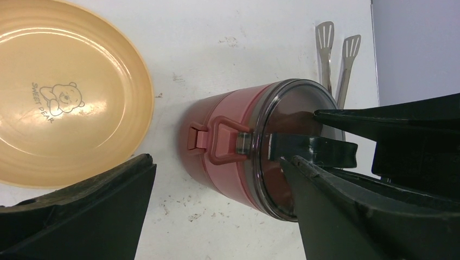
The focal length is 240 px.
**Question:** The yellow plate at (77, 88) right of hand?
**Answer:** No

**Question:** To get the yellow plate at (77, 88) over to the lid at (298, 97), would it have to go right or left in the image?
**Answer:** right

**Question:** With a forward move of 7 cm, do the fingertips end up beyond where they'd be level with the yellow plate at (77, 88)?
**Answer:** No

